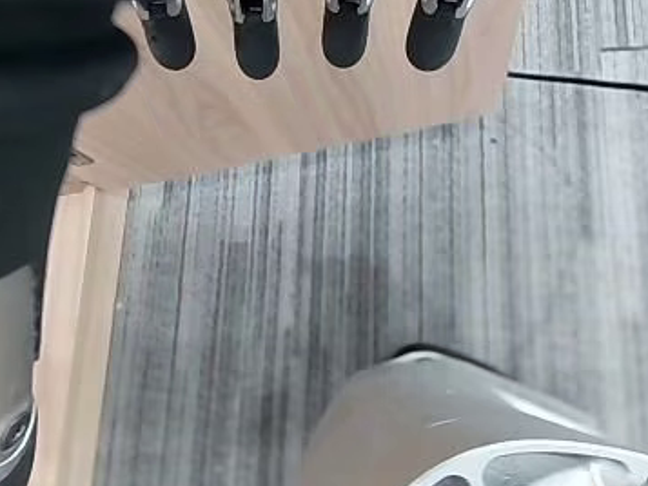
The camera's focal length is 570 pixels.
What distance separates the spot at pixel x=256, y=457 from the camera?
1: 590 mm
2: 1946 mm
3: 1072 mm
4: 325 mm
1: 590 mm

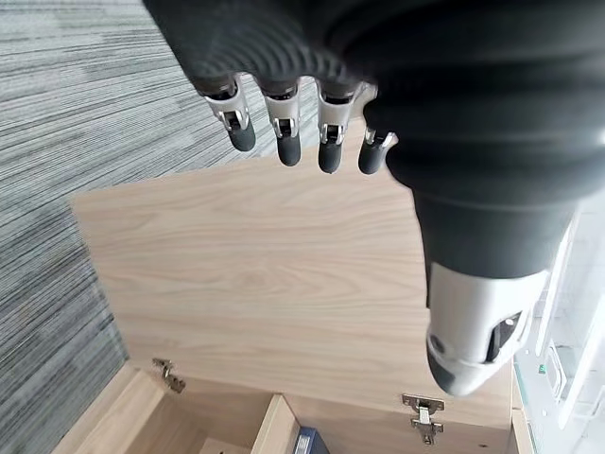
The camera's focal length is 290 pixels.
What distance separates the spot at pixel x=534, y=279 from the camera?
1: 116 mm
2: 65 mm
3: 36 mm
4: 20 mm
2: 65 mm

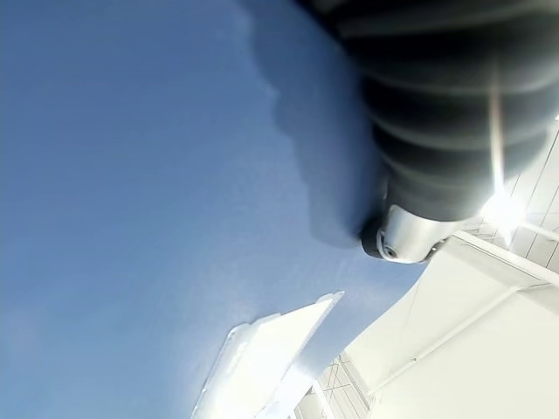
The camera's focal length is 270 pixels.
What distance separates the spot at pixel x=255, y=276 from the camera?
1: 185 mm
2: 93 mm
2: 93 mm

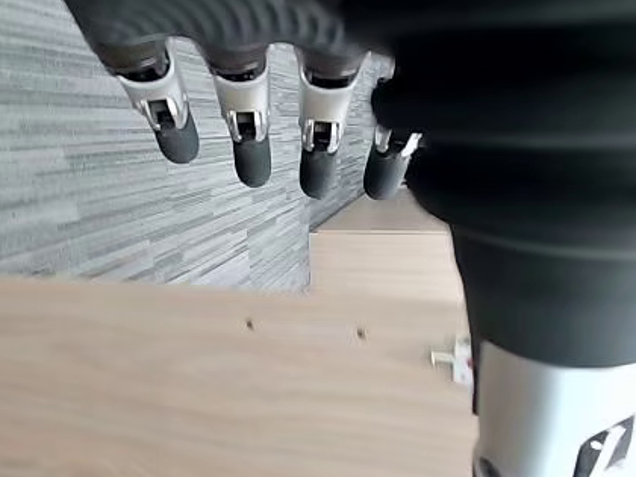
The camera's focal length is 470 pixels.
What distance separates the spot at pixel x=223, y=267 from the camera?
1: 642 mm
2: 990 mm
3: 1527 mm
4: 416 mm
3: 1527 mm

